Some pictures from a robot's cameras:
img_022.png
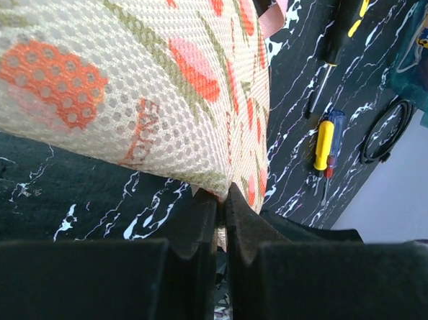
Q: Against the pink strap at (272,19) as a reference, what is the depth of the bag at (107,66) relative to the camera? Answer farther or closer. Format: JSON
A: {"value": "closer"}
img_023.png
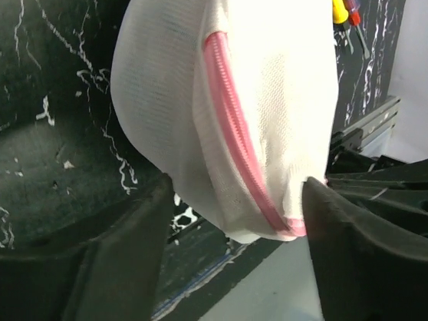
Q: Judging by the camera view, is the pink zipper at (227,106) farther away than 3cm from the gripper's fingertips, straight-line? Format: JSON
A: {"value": true}
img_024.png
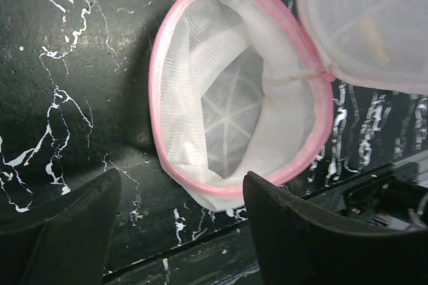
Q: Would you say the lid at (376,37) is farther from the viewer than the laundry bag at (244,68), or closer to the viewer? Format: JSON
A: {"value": "closer"}
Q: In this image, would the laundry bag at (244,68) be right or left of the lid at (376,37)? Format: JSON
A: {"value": "left"}
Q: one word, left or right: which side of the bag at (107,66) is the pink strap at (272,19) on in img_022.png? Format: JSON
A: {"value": "right"}
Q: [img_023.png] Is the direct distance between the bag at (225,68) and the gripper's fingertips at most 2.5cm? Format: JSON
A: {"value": false}
